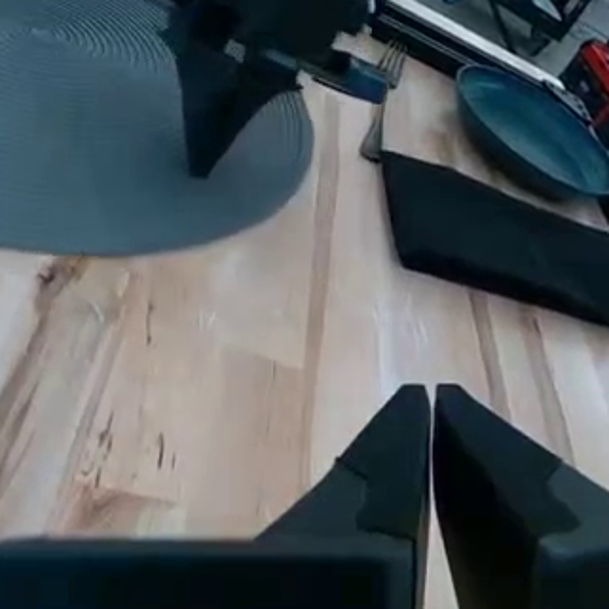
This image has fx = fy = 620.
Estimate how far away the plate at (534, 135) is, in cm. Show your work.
Physical span ≈ 19.0 cm
Edges: (459, 69), (598, 196)
Span in the image = √((598 - 459)² + (196 - 69)²) = 188 px
Depth = focal length · physical span / span in the image = 620 · 19.0 / 188 = 62.7 cm
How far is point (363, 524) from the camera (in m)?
0.060
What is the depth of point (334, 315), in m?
0.350
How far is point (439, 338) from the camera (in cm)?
37.9
